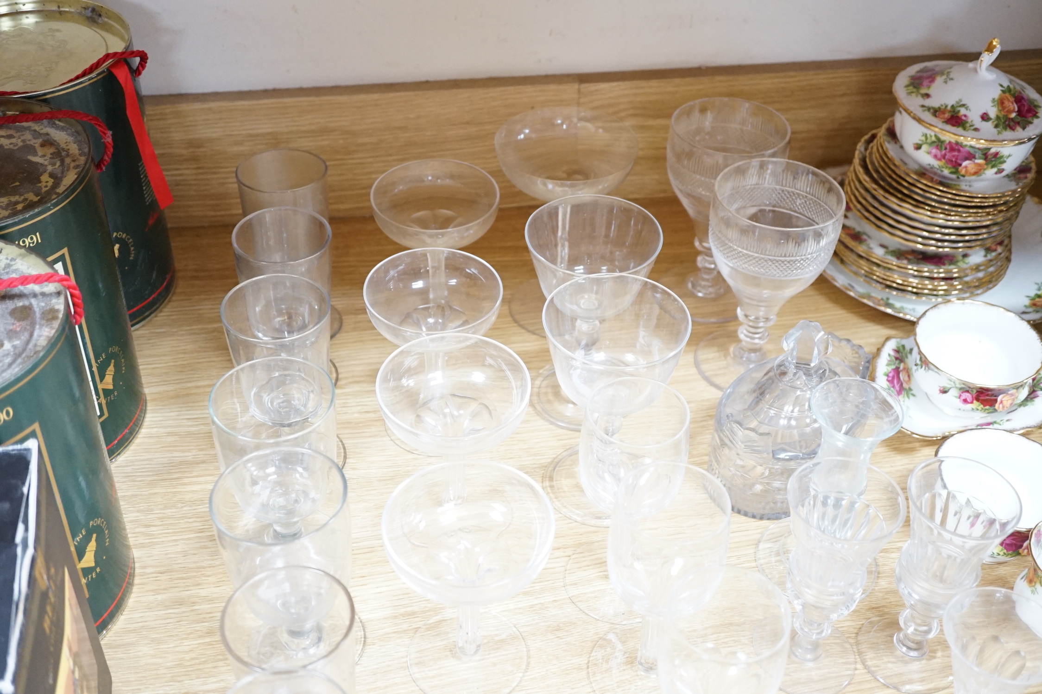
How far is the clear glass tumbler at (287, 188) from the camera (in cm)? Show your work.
Opposite edges: (237, 182), (326, 182)
Physical size ≈ 9.2 cm
Size in the image = 326 - 237 = 89 px
Focal length ≈ 980 px
Depth = focal length · physical size / size in the image = 980 · 9.2 / 89 = 101.3 cm
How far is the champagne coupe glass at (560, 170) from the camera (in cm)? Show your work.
Opposite edges: (624, 123), (513, 319)
Physical size ≈ 24.3 cm
Size in the image = √((624 - 513)² + (319 - 123)²) = 225 px
Depth = focal length · physical size / size in the image = 980 · 24.3 / 225 = 105.8 cm
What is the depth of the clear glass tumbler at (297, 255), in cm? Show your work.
Opposite edges: (242, 220), (334, 335)
Physical size ≈ 14.2 cm
Size in the image = √((334 - 242)² + (335 - 220)²) = 147 px
Depth = focal length · physical size / size in the image = 980 · 14.2 / 147 = 94.7 cm
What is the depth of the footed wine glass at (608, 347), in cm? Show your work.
Opposite edges: (542, 322), (690, 322)
Physical size ≈ 13.4 cm
Size in the image = 690 - 542 = 148 px
Depth = focal length · physical size / size in the image = 980 · 13.4 / 148 = 88.7 cm
